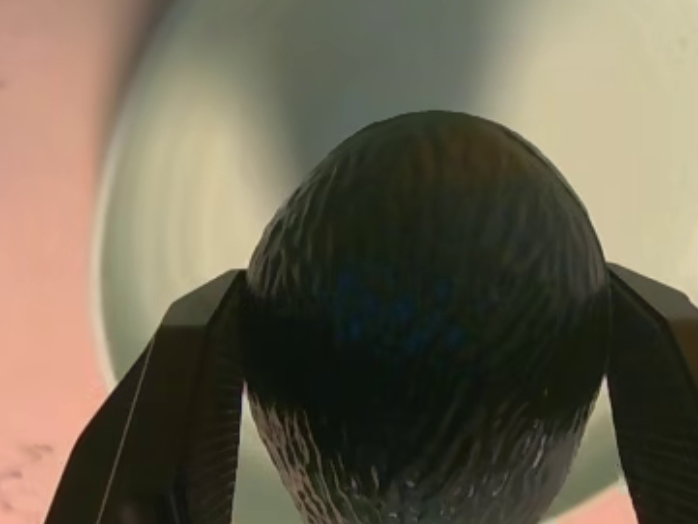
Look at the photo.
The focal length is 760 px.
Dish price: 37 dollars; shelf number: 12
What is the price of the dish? The dish costs 37 dollars.
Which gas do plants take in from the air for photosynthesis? Plants take in carbon dioxide for photosynthesis.
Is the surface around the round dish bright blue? No, it's pink.
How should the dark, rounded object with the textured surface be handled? Hold it gently but securely, so that it neither slips nor gets squashed.
What's the depth to point (82, 474), in meters? 0.083
What's the camera's distance to the avocado at (424, 345), in meters? 0.100
What depth does the camera see point (443, 389) at, in meters? 0.101
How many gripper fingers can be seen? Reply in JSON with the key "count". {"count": 2}
